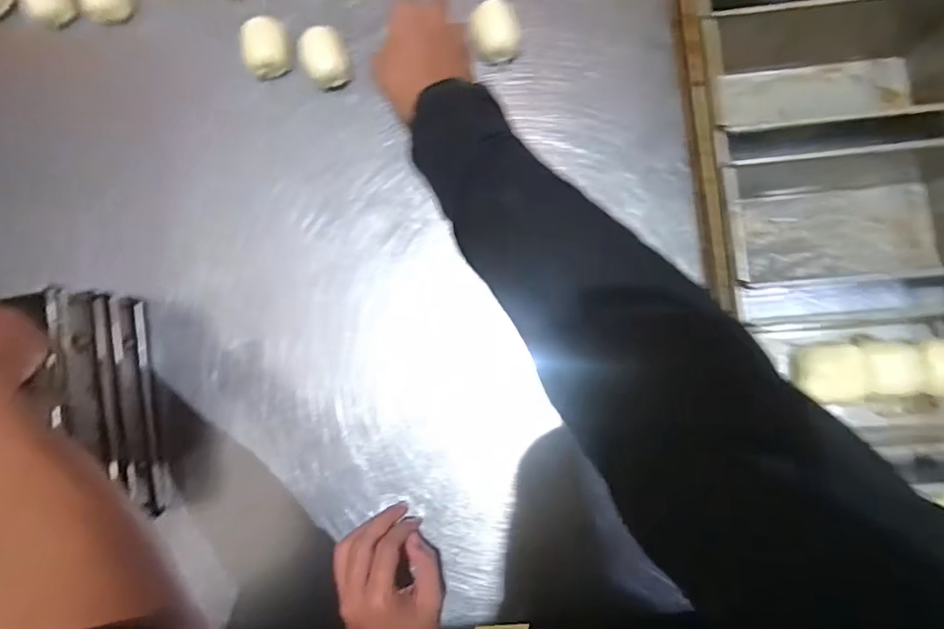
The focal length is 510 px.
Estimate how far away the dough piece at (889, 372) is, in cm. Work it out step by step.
Opposite edges: (866, 369), (923, 369)
True size ≈ 4.9 cm
Size in the image = 923 − 866 = 57 px
Distance from the camera = focal length × true size ÷ size in the image = 510 × 4.9 ÷ 57 = 43.8 cm
